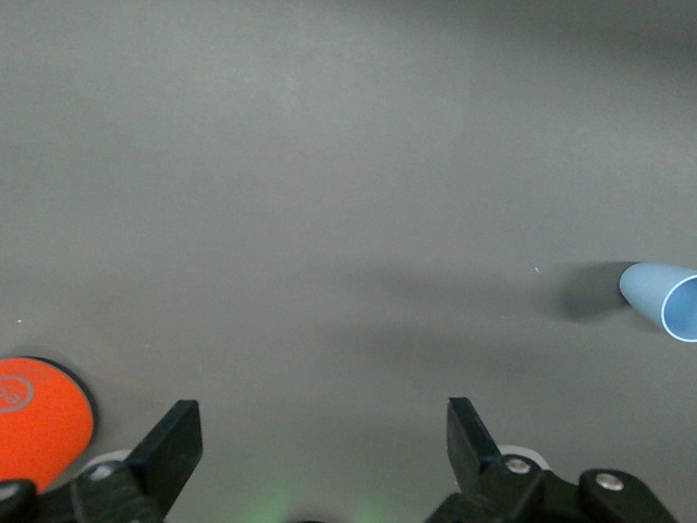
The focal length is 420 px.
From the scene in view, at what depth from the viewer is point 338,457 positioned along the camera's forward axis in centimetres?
63.8

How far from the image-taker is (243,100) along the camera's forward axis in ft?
1.702

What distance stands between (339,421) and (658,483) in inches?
19.23

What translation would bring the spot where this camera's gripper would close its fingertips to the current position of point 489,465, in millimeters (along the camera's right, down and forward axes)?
(47, -9, -52)

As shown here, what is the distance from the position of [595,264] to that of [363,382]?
1.160 ft

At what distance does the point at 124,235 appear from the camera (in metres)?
0.566

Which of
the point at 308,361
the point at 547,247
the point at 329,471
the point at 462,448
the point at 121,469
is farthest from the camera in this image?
the point at 329,471

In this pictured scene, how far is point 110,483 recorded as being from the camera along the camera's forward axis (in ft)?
0.335

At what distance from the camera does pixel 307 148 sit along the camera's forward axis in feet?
1.741

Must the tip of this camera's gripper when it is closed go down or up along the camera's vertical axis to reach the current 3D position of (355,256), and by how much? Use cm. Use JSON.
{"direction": "up", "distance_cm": 7.5}

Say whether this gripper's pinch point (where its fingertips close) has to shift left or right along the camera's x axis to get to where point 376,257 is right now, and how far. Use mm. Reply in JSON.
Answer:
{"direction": "right", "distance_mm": 43}

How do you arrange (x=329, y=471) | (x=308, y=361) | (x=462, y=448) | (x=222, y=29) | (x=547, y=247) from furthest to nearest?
(x=329, y=471) → (x=308, y=361) → (x=547, y=247) → (x=222, y=29) → (x=462, y=448)

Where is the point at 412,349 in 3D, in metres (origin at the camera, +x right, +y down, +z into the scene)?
(0.084, 0.116, 0.591)

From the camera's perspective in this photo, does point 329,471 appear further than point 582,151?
Yes

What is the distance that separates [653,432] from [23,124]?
3.152ft

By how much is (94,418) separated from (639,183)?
0.836 metres

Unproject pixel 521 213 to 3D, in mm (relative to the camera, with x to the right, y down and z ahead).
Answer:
(218, -68, 541)

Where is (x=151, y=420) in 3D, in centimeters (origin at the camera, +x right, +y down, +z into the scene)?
(-30.3, 23.3, 63.6)

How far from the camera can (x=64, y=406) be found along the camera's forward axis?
0.577 metres

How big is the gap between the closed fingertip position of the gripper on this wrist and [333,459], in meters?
0.529

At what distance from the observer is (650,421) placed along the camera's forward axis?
0.606m

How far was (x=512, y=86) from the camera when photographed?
1.658 ft

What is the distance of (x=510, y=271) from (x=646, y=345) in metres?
0.223

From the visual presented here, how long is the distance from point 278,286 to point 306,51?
297 millimetres

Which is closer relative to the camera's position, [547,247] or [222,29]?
[222,29]

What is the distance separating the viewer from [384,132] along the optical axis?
1.715 ft

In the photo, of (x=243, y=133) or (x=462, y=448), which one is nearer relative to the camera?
(x=462, y=448)
